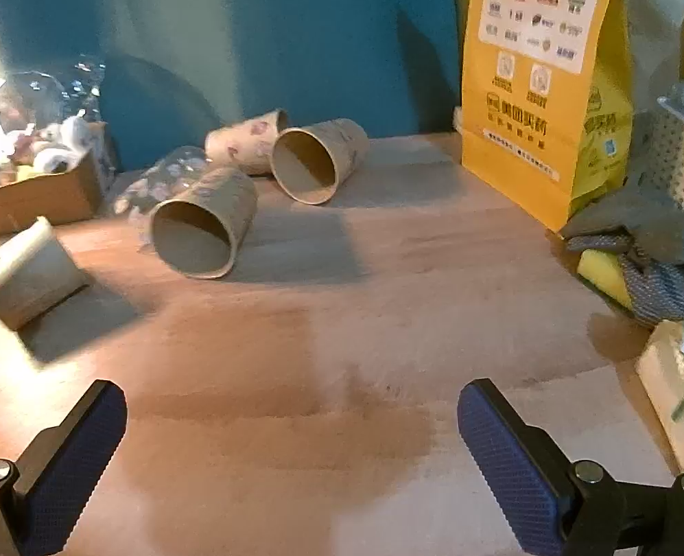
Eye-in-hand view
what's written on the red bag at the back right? the bag there is actually yellow, and it has chinese writing on it.
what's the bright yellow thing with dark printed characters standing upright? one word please bag
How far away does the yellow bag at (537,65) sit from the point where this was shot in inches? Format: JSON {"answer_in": 11}
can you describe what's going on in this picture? a gripper with two dark jaws is facing a wooden-looking surface with several paper cups tipped on their sides. there's a cardboard box of small things on the left, and a bright printed bag plus some grey fabric on the right. a blue-green backdrop stands behind it all.
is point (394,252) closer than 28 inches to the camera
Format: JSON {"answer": true}
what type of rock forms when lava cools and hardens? igneous rock
